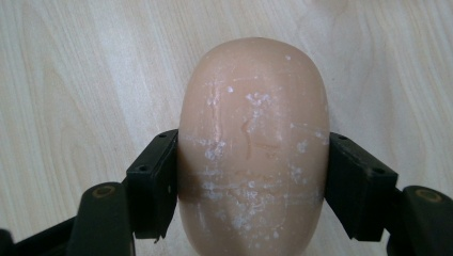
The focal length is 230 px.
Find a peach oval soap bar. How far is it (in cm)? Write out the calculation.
Location: (253, 141)
Opposite edges: (178, 147), (327, 147)
Span in pixels = 327 - 178 = 149 px
Physical span ≈ 4.8 cm
Depth = focal length * physical span / span in pixels = 230 * 4.8 / 149 = 7.4 cm
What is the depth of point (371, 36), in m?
0.133
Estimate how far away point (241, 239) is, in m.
0.070
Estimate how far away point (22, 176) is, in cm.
14.4
